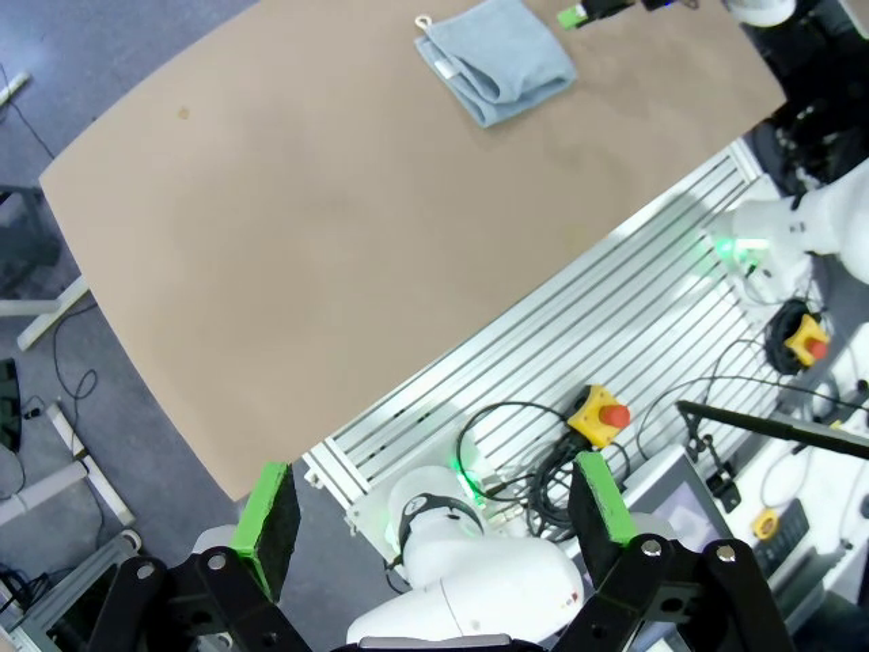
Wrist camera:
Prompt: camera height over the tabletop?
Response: Around 0.645 m.

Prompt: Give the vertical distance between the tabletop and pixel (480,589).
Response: Around 0.249 m.

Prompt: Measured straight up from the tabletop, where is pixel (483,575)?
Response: Around 0.238 m.

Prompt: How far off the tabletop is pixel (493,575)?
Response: Around 0.241 m.

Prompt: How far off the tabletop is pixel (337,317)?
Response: Around 0.000 m.

